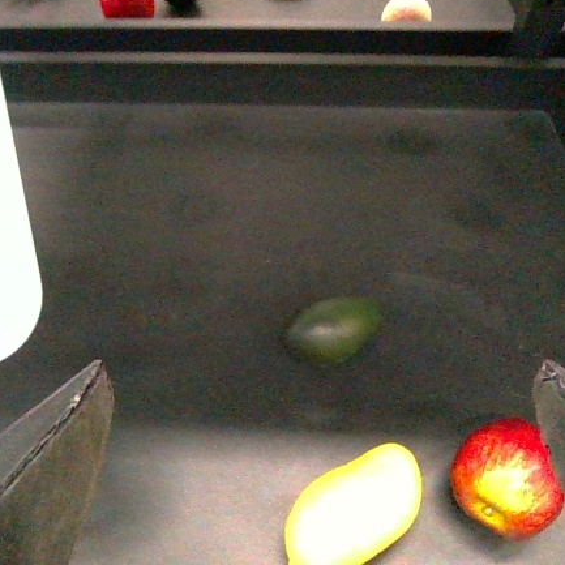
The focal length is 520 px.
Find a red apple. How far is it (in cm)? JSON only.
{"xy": [505, 483], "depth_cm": 34.6}
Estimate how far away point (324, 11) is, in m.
0.93
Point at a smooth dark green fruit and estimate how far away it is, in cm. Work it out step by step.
Position in the image: (334, 329)
Opposite edges: (304, 359), (361, 298)
Span in pixels = √((361 − 304)² + (359 − 298)²) = 83 px
True span ≈ 7.7 cm
Distance from the camera = focal length × true span / span in pixels = 520 × 7.7 / 83 = 48.2 cm
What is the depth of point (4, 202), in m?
0.25
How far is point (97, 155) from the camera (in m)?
0.69
